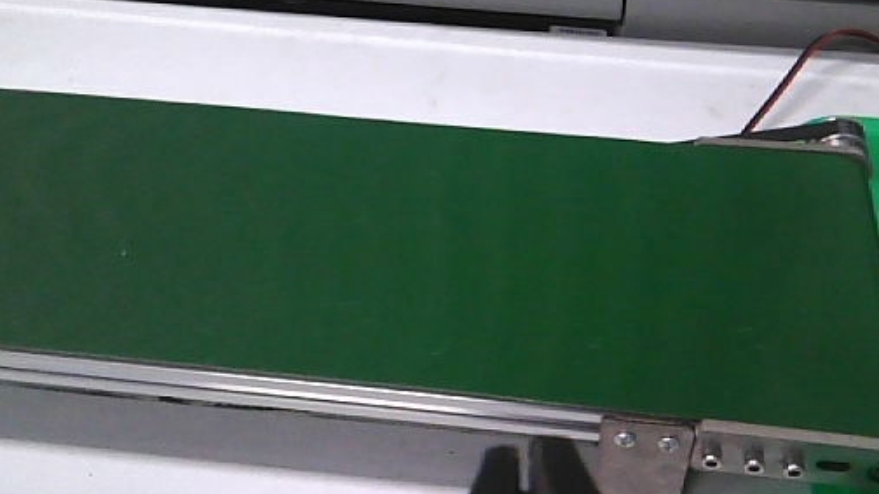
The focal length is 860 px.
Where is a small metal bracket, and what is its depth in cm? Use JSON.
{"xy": [642, 452], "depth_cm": 31.3}
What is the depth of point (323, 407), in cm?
31.8
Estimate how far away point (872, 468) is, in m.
0.298
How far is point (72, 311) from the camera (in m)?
0.332
